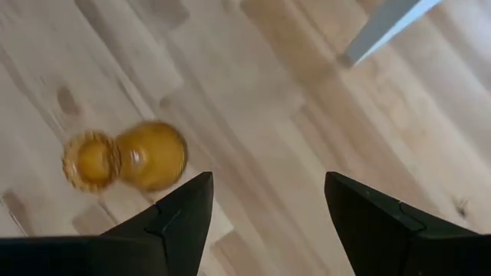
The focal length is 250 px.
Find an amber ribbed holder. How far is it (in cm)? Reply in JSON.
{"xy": [142, 157], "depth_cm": 19.8}
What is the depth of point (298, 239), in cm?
22.7
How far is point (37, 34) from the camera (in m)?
0.252
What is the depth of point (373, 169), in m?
0.225
